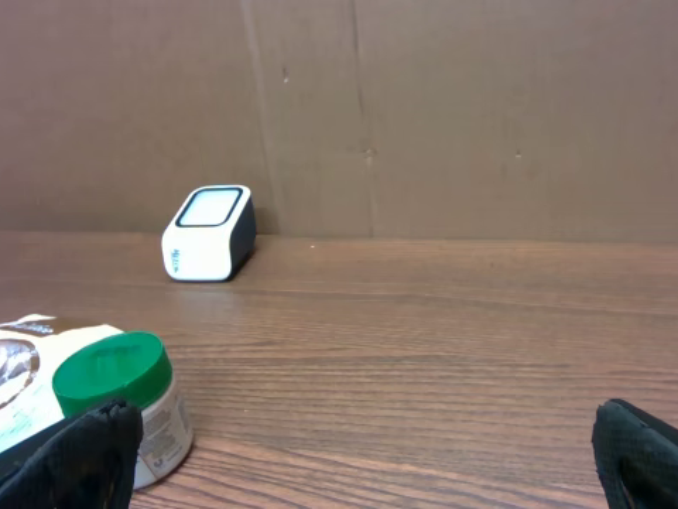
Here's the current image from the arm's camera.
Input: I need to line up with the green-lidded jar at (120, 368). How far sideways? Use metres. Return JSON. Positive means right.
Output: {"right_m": -0.161}
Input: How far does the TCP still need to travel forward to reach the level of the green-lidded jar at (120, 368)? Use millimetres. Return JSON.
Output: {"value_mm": 157}
